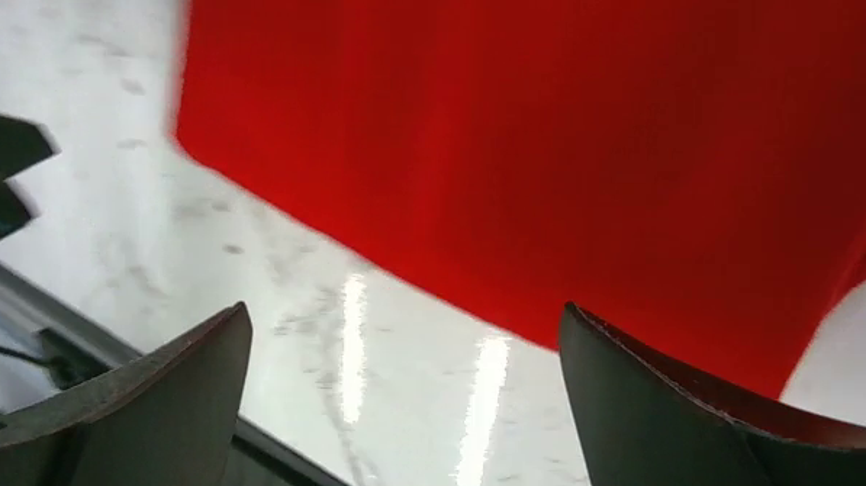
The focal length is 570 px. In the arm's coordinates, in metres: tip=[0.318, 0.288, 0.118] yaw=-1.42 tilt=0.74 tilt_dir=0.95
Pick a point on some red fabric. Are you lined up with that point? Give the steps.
Red fabric: at (598, 102)
Spot straight below the gripper: (525, 230)
Error right in the image ≈ 0.023 m
Error up in the image ≈ 0.049 m
Image right, in the arm's axes = (cos(yaw), sin(yaw)) = (cos(-1.42), sin(-1.42)) = (0.150, -0.989)
Image up, in the arm's axes = (-sin(yaw), cos(yaw)) = (0.989, 0.150)
Move = error right * image right + error up * image up = 0.023 * (0.150, -0.989) + 0.049 * (0.989, 0.150) = (0.052, -0.015) m
Target = tip + move = (0.318, 0.288) + (0.052, -0.015) = (0.370, 0.273) m
Distance to move = sqrt(0.052^2 + (-0.015)^2) = 0.054 m
Lined up (within 0.02 m)? 0.054 >= 0.02, so no
